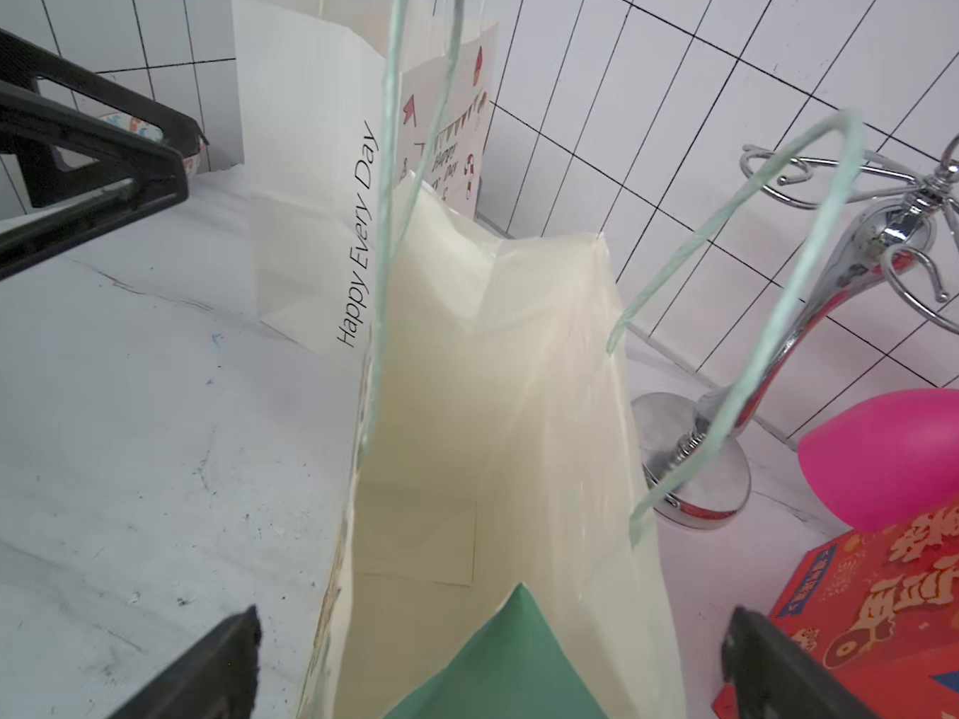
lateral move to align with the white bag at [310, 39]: left by 11.9cm
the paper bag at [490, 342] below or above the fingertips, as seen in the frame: above
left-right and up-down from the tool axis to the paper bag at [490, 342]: left by 0.3cm; down by 2.2cm
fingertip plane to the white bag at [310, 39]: 29.5cm
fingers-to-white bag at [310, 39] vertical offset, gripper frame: up by 12.9cm
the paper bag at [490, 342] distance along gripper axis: 19.1cm
